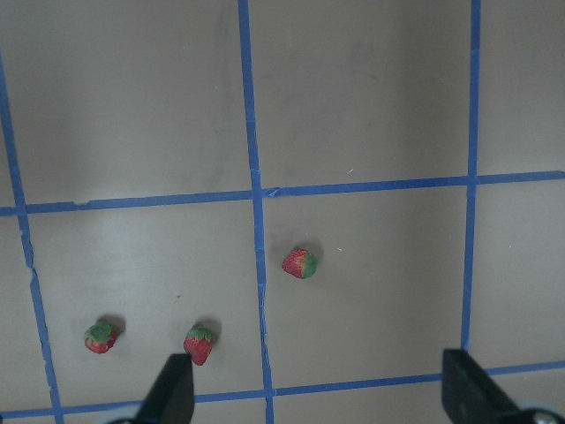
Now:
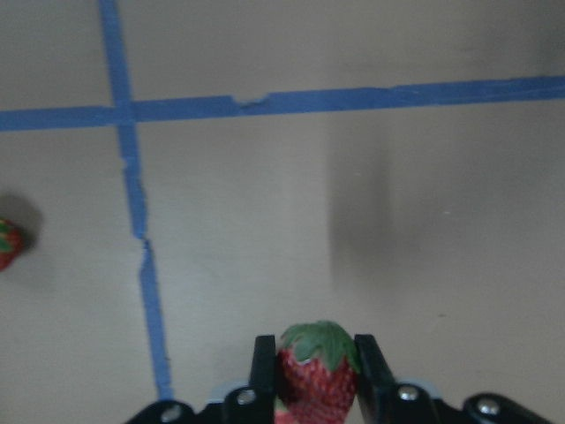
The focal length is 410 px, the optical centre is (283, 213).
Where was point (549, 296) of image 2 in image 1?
[189, 287]
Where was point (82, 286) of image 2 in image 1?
out of view
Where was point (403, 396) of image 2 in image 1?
on the gripper
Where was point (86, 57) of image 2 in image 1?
out of view
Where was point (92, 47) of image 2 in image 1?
out of view
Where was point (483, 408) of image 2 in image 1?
on the gripper
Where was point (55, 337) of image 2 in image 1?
out of view
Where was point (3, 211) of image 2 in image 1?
out of view
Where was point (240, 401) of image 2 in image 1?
on the gripper
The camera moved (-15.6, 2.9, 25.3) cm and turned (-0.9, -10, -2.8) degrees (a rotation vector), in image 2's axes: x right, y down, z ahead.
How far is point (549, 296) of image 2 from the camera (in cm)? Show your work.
Same point in image 1: (189, 287)
Lens distortion: small
Corrected for the turn = (189, 287) rotated by (0.9, 10, 2.8) degrees = (259, 276)
Shift in x = 259 - 549 = -290 px
Pixels from centre = 259 - 283 = -24 px
Depth = (focal length × move right - pixels from centre × move ahead) / shift = (410 × (-15.6) - (-24) × 25.3) / (-290) = (-6396 - (-607.2)) / (-290) = -5788.8 / (-290) = 20.0 cm
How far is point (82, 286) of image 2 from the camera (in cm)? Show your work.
Same point in image 1: out of view, so can't triangulate
Depth ≈ 22.6 cm
